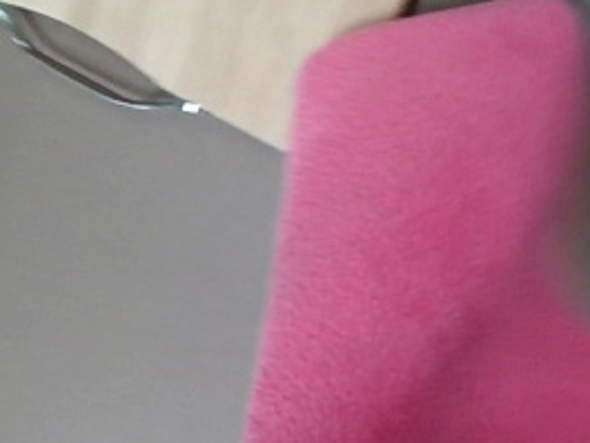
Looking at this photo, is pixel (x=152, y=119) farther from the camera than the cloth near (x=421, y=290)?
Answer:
yes
